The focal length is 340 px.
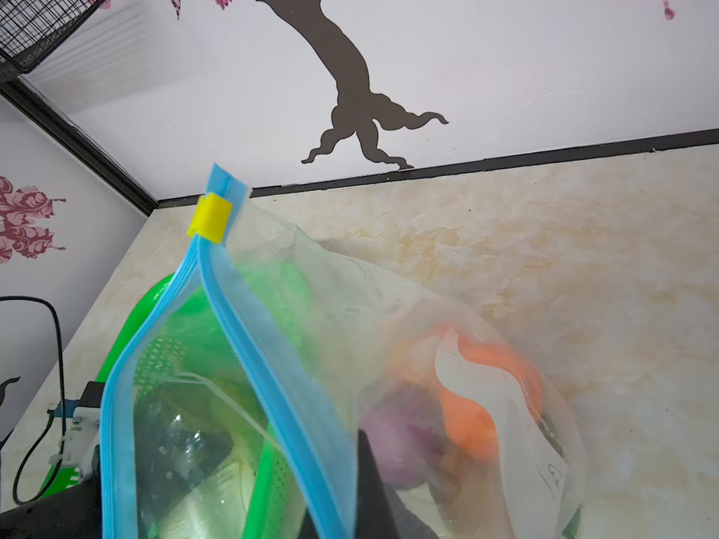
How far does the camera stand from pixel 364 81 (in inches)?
18.11

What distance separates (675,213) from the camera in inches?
13.76

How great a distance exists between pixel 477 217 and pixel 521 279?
0.10 m

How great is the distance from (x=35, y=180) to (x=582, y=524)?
91.7 cm

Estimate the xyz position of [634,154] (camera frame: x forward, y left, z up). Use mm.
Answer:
(399, -313, 124)

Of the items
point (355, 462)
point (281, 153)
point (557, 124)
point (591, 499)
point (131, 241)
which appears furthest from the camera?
point (131, 241)

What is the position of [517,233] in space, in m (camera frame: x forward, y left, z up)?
(0.400, -0.181, 0.040)

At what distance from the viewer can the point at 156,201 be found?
31.11 inches

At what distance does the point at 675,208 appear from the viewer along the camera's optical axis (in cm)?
35.2

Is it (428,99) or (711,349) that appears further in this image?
(428,99)

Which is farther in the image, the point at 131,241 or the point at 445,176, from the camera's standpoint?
the point at 131,241

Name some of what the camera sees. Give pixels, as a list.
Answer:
- purple onion (393, 440)

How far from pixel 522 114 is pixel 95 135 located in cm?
77.9

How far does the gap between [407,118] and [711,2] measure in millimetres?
309

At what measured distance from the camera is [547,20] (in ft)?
1.19

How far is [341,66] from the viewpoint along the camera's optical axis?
45.0 cm

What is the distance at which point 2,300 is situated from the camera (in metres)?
0.58

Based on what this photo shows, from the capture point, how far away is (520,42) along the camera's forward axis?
1.262ft
